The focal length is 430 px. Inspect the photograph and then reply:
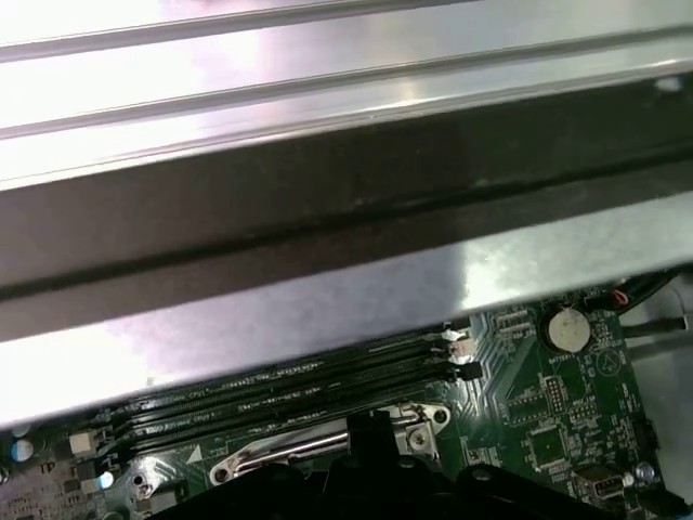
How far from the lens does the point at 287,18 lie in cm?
21.8

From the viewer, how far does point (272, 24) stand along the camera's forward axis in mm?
217

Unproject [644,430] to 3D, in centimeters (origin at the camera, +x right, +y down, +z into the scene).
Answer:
(13.7, 7.6, 19.3)

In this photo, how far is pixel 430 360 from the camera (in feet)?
0.609

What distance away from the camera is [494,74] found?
22.9cm

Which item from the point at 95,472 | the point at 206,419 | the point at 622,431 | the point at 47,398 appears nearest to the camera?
the point at 47,398

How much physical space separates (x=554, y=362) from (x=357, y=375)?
0.300 feet

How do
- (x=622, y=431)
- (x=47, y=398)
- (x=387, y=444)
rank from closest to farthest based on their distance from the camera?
(x=47, y=398) < (x=387, y=444) < (x=622, y=431)

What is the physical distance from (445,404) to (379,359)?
0.036 metres

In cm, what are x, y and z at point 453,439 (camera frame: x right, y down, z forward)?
(4.7, 7.6, 18.6)

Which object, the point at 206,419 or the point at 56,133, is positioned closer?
the point at 206,419

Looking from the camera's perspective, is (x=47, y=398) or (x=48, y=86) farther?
(x=48, y=86)

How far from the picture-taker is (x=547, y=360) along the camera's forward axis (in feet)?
0.639

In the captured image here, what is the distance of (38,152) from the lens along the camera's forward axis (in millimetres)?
198

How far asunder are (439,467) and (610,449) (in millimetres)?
83

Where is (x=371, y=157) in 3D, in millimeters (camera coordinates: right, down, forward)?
(2, -9, 37)

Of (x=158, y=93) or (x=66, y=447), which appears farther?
(x=158, y=93)

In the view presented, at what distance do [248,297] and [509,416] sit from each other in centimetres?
18.6

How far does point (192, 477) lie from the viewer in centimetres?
17.2

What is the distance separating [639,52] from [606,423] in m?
0.202

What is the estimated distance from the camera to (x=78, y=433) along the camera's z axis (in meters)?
0.153

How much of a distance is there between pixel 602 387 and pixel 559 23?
0.194m

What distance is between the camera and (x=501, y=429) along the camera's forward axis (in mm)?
189
